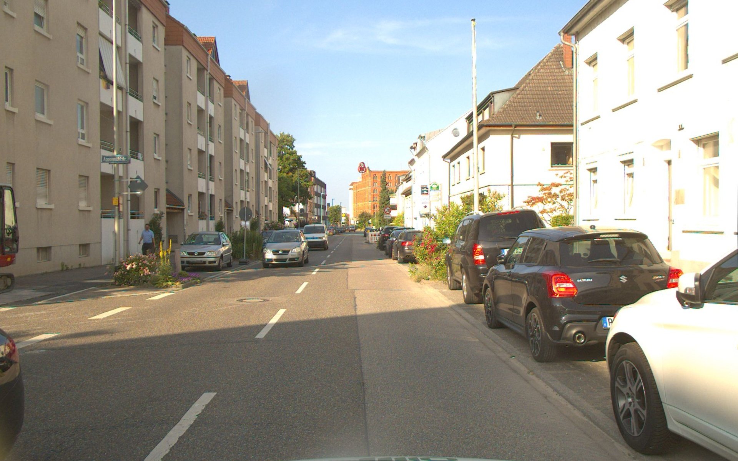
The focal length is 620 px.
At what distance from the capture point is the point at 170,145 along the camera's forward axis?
3792cm

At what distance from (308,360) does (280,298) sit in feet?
20.8

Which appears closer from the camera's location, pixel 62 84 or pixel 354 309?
pixel 354 309

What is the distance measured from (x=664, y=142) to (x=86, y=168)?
20365 millimetres

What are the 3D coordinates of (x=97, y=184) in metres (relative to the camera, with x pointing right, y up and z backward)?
(-11.23, 1.62, -25.08)

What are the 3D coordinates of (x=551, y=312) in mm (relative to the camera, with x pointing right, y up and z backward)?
(1938, -904, -6826)

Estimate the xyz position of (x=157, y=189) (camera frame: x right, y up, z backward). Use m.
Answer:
(-11.65, 1.88, -33.15)

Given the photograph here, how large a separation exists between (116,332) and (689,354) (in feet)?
25.9

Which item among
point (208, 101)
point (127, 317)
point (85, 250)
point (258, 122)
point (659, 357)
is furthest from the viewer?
point (258, 122)

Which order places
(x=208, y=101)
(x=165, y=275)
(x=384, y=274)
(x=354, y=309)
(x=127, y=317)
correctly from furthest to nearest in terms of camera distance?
(x=208, y=101), (x=384, y=274), (x=165, y=275), (x=354, y=309), (x=127, y=317)

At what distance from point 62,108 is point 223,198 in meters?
27.9

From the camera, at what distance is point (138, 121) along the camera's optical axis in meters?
30.7

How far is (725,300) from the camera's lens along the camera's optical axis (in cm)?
350

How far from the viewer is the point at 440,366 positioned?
6.90 m

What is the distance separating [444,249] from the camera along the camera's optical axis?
58.8ft

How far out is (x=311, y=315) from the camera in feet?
35.3

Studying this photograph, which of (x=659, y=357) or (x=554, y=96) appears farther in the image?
(x=554, y=96)

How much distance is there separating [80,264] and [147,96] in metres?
11.1

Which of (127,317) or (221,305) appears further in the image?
(221,305)

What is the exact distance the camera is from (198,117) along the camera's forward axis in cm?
4374

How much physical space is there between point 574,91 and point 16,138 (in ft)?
58.9

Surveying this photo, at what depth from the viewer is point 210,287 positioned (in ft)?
53.8

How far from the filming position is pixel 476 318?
10.5 metres
